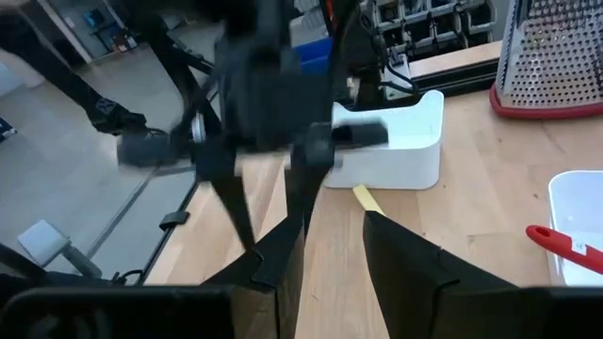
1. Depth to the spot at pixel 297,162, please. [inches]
About 8.5in
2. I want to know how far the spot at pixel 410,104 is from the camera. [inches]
About 23.1in
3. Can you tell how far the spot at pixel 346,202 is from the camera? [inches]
About 18.3in
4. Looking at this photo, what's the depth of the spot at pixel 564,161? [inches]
About 15.2in
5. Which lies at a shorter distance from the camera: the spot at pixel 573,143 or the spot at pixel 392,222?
The spot at pixel 392,222
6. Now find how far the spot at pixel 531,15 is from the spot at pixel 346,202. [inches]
About 13.5in
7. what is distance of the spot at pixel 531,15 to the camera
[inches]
About 14.9in
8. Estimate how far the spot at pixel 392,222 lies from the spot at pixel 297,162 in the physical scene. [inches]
About 5.1in
